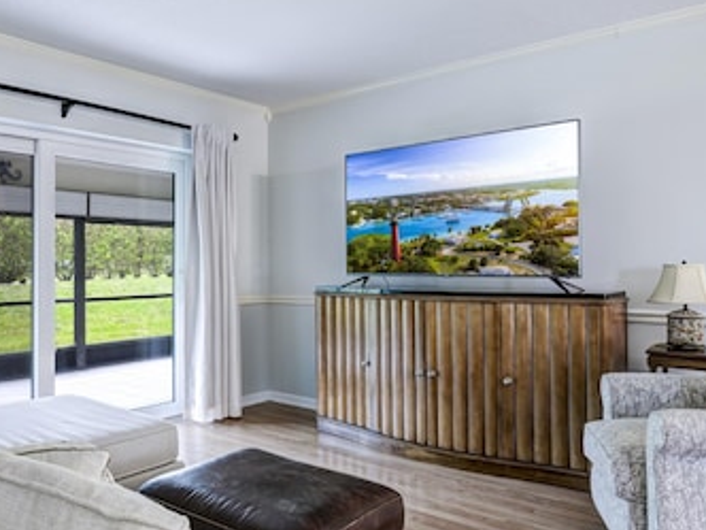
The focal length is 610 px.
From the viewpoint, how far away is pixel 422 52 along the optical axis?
3.79 m

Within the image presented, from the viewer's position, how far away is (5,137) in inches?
125

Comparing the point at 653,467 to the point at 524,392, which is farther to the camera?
the point at 524,392

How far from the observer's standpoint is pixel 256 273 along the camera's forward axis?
484 centimetres

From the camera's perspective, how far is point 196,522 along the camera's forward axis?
171cm

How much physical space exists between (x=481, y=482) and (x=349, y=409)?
92cm

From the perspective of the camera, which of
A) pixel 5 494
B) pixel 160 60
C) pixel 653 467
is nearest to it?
pixel 5 494

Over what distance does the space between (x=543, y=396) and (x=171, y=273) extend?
2.51 metres

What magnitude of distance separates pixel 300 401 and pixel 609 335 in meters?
2.30

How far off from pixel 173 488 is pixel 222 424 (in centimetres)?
235

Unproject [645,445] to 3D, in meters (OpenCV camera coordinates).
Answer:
(0.95, 0.61, 2.31)

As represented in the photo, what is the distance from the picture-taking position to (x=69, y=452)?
891 mm

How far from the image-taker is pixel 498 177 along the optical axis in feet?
12.3

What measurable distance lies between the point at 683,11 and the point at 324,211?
2.34 meters

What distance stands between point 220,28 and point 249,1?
36cm

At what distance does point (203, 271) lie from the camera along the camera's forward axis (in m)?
4.17

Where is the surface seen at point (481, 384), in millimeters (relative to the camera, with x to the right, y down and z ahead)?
(642, 634, 3460)

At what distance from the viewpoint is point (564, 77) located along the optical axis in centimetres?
380

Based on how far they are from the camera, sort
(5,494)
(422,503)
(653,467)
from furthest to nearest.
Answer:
(422,503)
(653,467)
(5,494)

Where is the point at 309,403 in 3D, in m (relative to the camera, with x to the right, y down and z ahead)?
(-0.37, 1.06, 4.70)

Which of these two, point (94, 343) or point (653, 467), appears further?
point (94, 343)

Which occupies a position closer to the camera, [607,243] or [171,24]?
[171,24]

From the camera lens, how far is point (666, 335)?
11.6 ft
